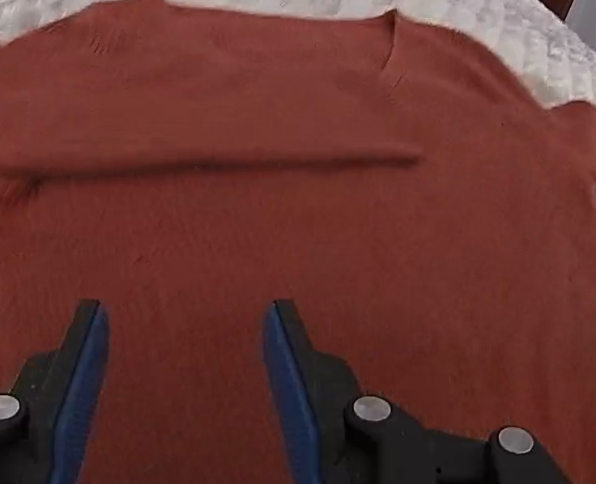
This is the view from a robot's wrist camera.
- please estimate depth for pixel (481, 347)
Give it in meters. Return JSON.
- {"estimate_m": 0.180}
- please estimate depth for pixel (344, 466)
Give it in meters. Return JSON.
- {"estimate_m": 0.073}
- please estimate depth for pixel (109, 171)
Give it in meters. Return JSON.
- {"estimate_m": 0.181}
